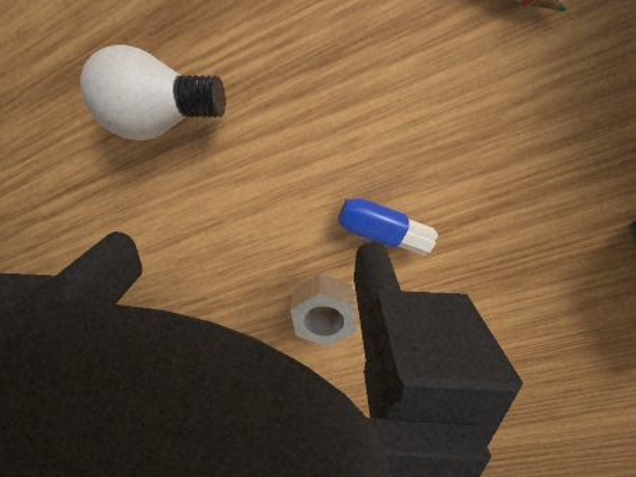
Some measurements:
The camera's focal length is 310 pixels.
measured distance the bulb seen at (145, 93) to point (315, 232):
89 millimeters.
measured distance the plug seen at (385, 226) to point (209, 107):
83 millimeters.
measured distance point (468, 122) to the nut seen at (323, 321):
118 millimeters.
measured distance point (299, 18) to point (545, 474):
358 millimeters.
measured distance point (586, 194) to point (313, 313):
139 millimeters.
nearest pick (the bulb seen at (145, 93), the nut seen at (323, 321)):
The bulb.
measured depth of the plug seen at (385, 226):
133 millimeters.
